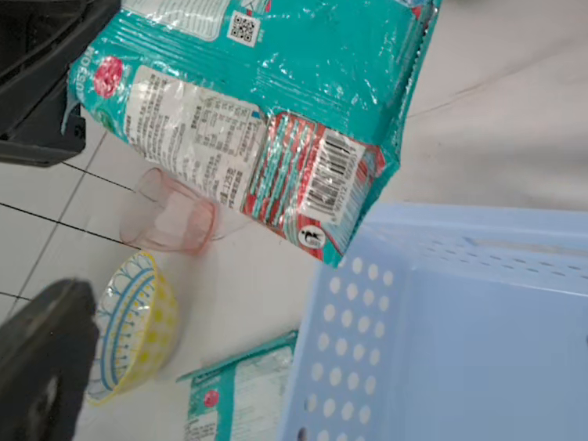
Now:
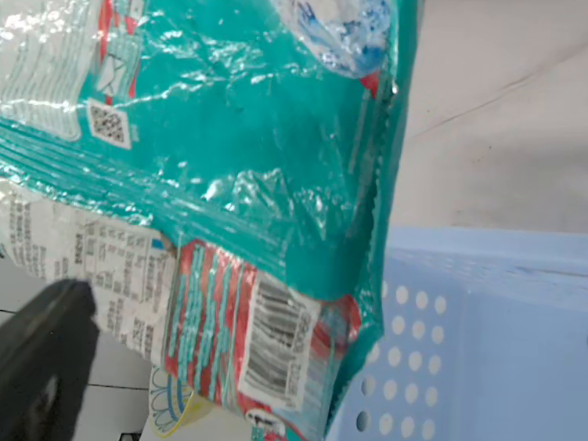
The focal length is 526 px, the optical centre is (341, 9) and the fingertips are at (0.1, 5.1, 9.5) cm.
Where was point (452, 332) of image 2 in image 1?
[396, 303]
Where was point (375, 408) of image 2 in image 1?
[327, 362]
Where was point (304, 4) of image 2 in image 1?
out of view
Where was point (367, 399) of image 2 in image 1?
[321, 353]
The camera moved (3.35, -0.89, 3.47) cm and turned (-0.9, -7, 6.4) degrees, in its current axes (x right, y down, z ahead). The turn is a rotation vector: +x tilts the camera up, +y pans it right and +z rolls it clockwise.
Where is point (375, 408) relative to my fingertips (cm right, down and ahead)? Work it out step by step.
In image 1: (327, 362)
Lens distortion: small
With the camera's turn undone = (327, 362) rotated by (0.9, 7, -6.4) degrees = (430, 349)
Parallax in y = 349 - 408 = -59 px
Pixels from centre = 349 - 9 = 340 px
Depth = (focal length * move down - pixels from centre * move ahead) / parallax = (526 * (-0.89) - 340 * 3.47) / (-59) = (-468.14 - 1179.8) / (-59) = -1647.94 / (-59) = 27.9 cm
Right of the camera ~ 1.8 cm
Down from the camera ~ 19.7 cm
Offset = (right, down, depth) - fingertips = (1.8, 19.7, 27.9) - (0.1, 5.1, 9.5) = (1.7, 14.6, 18.4) cm
If I closed now, would that point be between the fingertips? no
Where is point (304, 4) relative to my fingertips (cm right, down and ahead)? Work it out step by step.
In image 1: out of view, so can't triangulate
Depth by eye ~ 11.6 cm
Right of the camera = (x - centre x) * depth / focal length = (304 - 341) * 11.6 / 526 = -0.8 cm
Down from the camera = (y - centre y) * depth / focal length = (4 - 9) * 11.6 / 526 = -0.1 cm
Offset = (right, down, depth) - fingertips = (-0.8, -0.1, 11.6) - (0.1, 5.1, 9.5) = (-0.9, -5.2, 2.1) cm
If I closed now, would that point be between the fingertips? no
